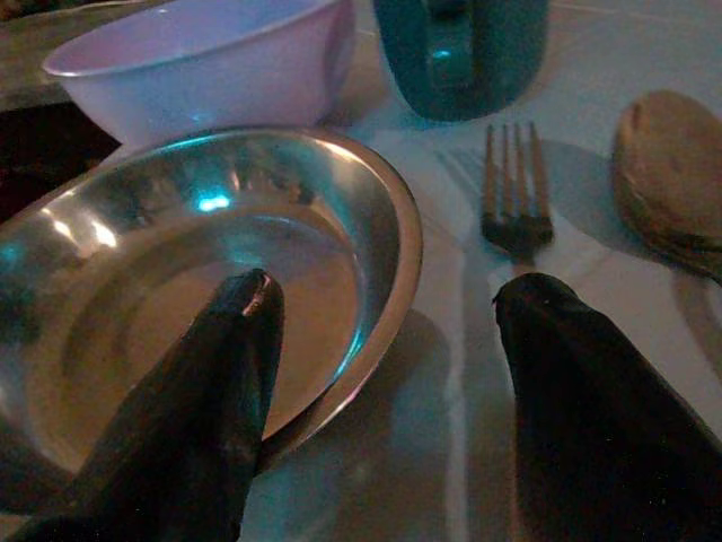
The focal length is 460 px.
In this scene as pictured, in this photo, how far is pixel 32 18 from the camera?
80.1 cm

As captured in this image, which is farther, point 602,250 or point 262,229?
point 262,229

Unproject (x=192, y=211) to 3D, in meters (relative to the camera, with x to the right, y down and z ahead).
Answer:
(-0.071, -0.022, 0.188)

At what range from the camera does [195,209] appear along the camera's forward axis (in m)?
0.188

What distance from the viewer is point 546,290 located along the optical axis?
89mm

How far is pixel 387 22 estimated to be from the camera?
17.9 centimetres

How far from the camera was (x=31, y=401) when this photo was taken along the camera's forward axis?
5.47 inches

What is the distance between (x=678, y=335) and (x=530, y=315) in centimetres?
5.1

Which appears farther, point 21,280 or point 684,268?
point 21,280

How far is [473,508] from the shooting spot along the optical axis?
0.092 meters

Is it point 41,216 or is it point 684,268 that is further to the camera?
point 41,216

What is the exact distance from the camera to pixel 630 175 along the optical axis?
13.1 cm

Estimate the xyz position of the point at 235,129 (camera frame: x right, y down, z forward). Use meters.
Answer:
(-0.051, -0.054, 0.181)

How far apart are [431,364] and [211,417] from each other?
0.067 metres

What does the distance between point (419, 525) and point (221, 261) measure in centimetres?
11.9

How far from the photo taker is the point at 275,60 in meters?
0.179

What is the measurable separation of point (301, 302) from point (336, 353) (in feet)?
0.091

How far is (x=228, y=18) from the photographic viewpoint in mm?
270

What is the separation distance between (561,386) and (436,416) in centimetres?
4.1

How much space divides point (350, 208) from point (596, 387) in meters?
0.107

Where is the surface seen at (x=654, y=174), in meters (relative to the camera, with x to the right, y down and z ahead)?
(0.082, -0.026, 0.128)
